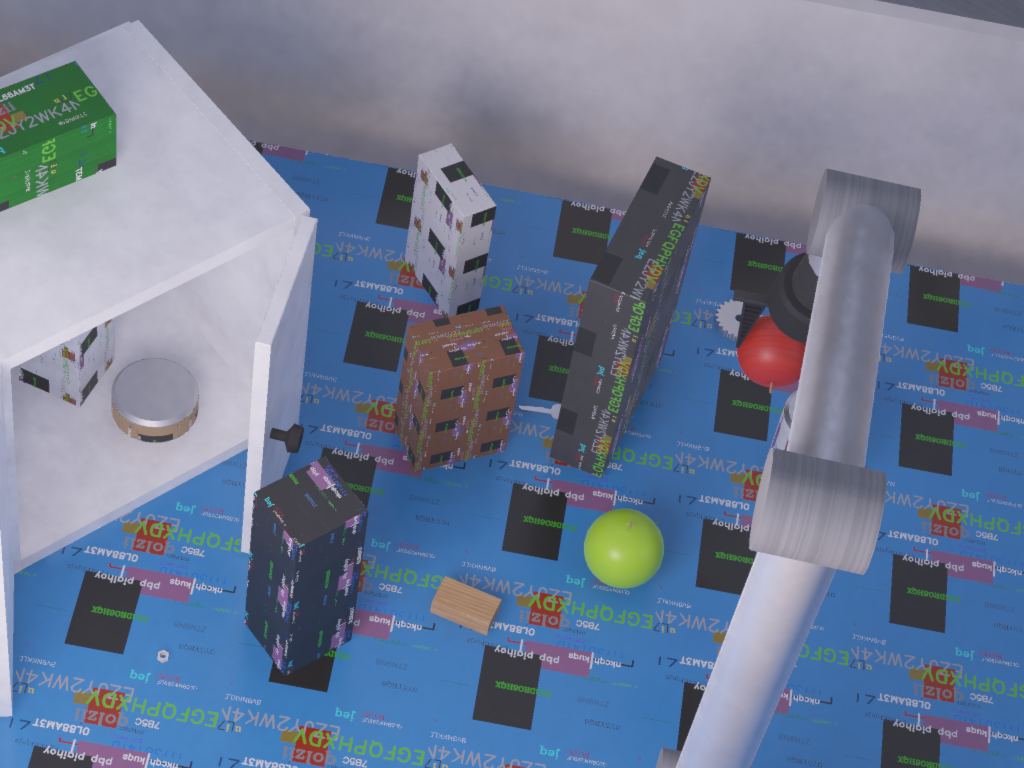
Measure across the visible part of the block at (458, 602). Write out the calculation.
Real span ~ 6.0 cm
Edge pixels: (436, 593), (494, 617)
Span in the image = sqrt((494 - 436)**2 + (617 - 593)**2) = 63 px
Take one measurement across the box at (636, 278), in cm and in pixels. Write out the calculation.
Real span ~ 32.7 cm
Edge pixels: (584, 470), (668, 161)
Span in the image = sqrt((668 - 584)**2 + (470 - 161)**2) = 320 px
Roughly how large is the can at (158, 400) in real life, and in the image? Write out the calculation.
Real span ~ 8.4 cm
Edge pixels: (111, 400), (198, 400)
Span in the image = 198 - 111 = 87 px
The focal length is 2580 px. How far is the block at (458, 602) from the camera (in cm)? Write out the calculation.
Distance from the camera = focal length * real span / span in the image = 2580 * 6.0 / 63 = 245.7 cm
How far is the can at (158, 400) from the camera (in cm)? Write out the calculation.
Distance from the camera = focal length * real span / span in the image = 2580 * 8.4 / 87 = 249.1 cm
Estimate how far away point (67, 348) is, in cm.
247.6
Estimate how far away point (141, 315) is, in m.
2.622
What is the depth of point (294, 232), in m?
2.332
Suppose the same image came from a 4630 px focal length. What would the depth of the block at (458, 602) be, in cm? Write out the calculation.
Distance from the camera = focal length * real span / span in the image = 4630 * 6.0 / 63 = 441.0 cm
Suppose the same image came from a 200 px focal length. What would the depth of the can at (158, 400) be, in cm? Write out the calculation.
Distance from the camera = focal length * real span / span in the image = 200 * 8.4 / 87 = 19.3 cm
